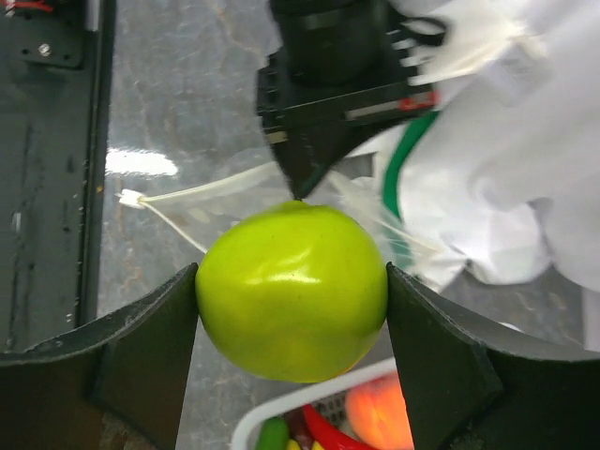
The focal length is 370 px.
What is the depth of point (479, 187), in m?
0.444
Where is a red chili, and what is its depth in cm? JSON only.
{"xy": [330, 433], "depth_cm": 34.9}
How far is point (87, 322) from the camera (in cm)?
40.3
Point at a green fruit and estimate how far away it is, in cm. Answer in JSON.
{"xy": [292, 283], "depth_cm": 11.9}
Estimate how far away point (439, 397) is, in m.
0.093
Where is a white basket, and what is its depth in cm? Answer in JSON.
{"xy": [328, 393], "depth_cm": 35.5}
